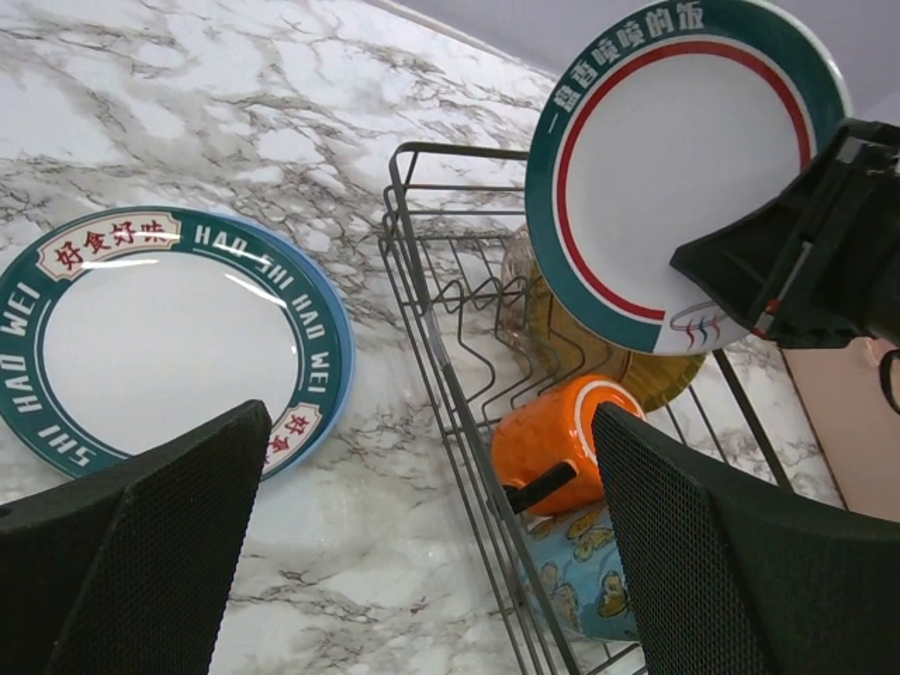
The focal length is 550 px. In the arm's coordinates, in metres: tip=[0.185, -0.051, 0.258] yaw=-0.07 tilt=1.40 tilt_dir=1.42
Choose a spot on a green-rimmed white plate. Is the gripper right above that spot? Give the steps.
Green-rimmed white plate: at (698, 106)
Where the gripper would land: (273, 547)
Gap right in the image ≈ 0.160 m
Gap up in the image ≈ 0.215 m
Image right, in the arm's axes = (cos(yaw), sin(yaw)) = (cos(-0.07), sin(-0.07)) = (0.998, -0.070)
Image up, in the arm's axes = (-sin(yaw), cos(yaw)) = (0.070, 0.998)
Move = gap right · image right + gap up · image up = 0.160 · (0.998, -0.070) + 0.215 · (0.070, 0.998) = (0.175, 0.203) m
Target = tip + move = (0.185, -0.051) + (0.175, 0.203) = (0.360, 0.152) m
Distance to move = √(0.175² + 0.203²) = 0.268 m
Lined up (within 0.02 m)? 0.268 ≥ 0.02, so no
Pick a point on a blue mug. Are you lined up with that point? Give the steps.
Blue mug: at (573, 549)
Where the gripper would land: (273, 547)
Gap right in the image ≈ 0.170 m
Gap up in the image ≈ 0.000 m
Image right, in the arm's axes = (cos(yaw), sin(yaw)) = (cos(-0.07), sin(-0.07)) = (0.998, -0.070)
Image up, in the arm's axes = (-sin(yaw), cos(yaw)) = (0.070, 0.998)
Move = gap right · image right + gap up · image up = 0.170 · (0.998, -0.070) + 0.000 · (0.070, 0.998) = (0.170, -0.012) m
Target = tip + move = (0.185, -0.051) + (0.170, -0.012) = (0.355, -0.063) m
Distance to move = √(0.170² + (-0.012)²) = 0.170 m
Lined up (within 0.02 m)? 0.170 ≥ 0.02, so no
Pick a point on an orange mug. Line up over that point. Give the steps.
Orange mug: at (544, 432)
Where the gripper would land: (273, 547)
Gap right in the image ≈ 0.154 m
Gap up in the image ≈ 0.073 m
Image right, in the arm's axes = (cos(yaw), sin(yaw)) = (cos(-0.07), sin(-0.07)) = (0.998, -0.070)
Image up, in the arm's axes = (-sin(yaw), cos(yaw)) = (0.070, 0.998)
Move = gap right · image right + gap up · image up = 0.154 · (0.998, -0.070) + 0.073 · (0.070, 0.998) = (0.159, 0.062) m
Target = tip + move = (0.185, -0.051) + (0.159, 0.062) = (0.344, 0.011) m
Distance to move = √(0.159² + 0.062²) = 0.171 m
Already lined up (within 0.02 m)? 0.171 ≥ 0.02, so no
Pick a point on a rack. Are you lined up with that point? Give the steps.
Rack: at (454, 197)
Where the gripper would land: (273, 547)
Gap right in the image ≈ 0.124 m
Gap up in the image ≈ 0.343 m
Image right, in the arm's axes = (cos(yaw), sin(yaw)) = (cos(-0.07), sin(-0.07)) = (0.998, -0.070)
Image up, in the arm's axes = (-sin(yaw), cos(yaw)) = (0.070, 0.998)
Move = gap right · image right + gap up · image up = 0.124 · (0.998, -0.070) + 0.343 · (0.070, 0.998) = (0.148, 0.334) m
Target = tip + move = (0.185, -0.051) + (0.148, 0.334) = (0.333, 0.283) m
Distance to move = √(0.148² + 0.334²) = 0.365 m
Lined up (within 0.02 m)? 0.365 ≥ 0.02, so no
